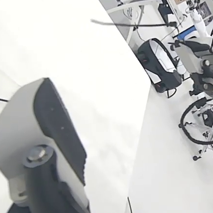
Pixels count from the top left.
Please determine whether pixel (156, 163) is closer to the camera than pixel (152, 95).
yes
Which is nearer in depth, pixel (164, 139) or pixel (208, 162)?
Pixel (164, 139) is closer.
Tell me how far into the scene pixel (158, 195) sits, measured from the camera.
Pixel (158, 195) sits about 1.9 m away.
